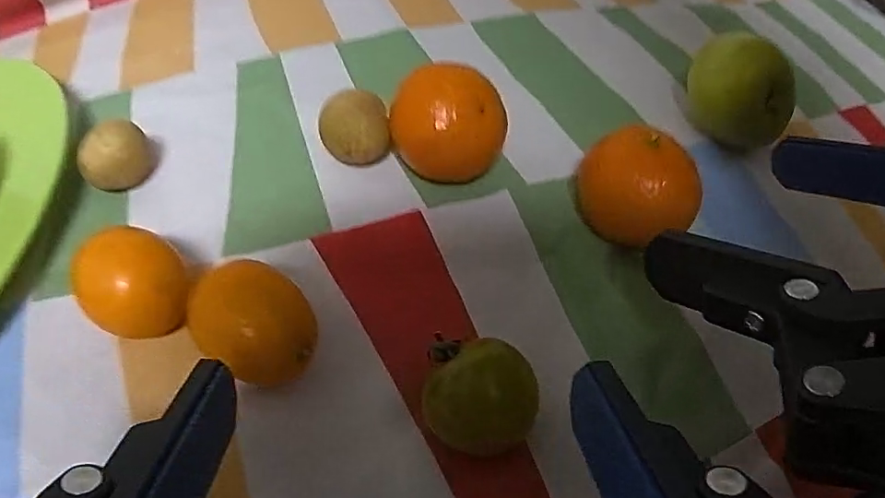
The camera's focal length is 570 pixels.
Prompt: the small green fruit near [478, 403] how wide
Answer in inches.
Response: About 1.1 inches

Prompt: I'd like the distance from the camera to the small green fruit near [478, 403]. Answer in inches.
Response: About 4.9 inches

